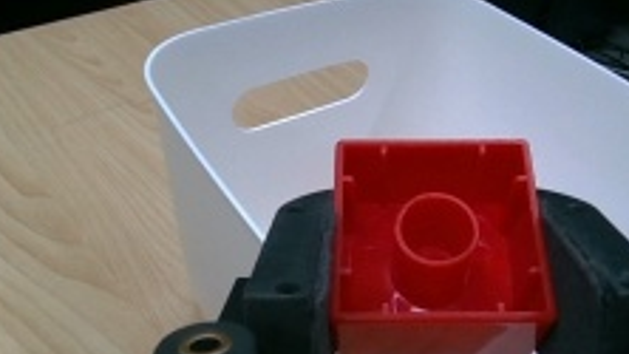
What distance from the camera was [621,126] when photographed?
0.265m

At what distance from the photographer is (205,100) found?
0.294m

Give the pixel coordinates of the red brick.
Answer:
(434, 244)

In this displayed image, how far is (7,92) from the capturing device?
0.495 metres

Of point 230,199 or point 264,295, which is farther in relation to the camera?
point 230,199

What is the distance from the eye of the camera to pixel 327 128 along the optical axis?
351mm

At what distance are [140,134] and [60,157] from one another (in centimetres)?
5.5

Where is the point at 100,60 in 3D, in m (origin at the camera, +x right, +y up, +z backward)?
(-0.175, 0.096, -0.533)

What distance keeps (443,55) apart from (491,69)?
32 mm

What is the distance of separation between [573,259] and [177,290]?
0.990ft

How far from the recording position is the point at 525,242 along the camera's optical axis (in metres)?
0.093

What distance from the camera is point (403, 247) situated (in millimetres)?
91

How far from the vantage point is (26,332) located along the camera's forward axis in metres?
0.331

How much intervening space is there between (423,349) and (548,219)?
2.7 centimetres

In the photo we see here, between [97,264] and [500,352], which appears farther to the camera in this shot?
[97,264]

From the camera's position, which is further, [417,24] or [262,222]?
[262,222]

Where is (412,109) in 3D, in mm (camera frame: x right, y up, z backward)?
(59, 40, -362)

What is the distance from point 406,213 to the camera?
0.312ft
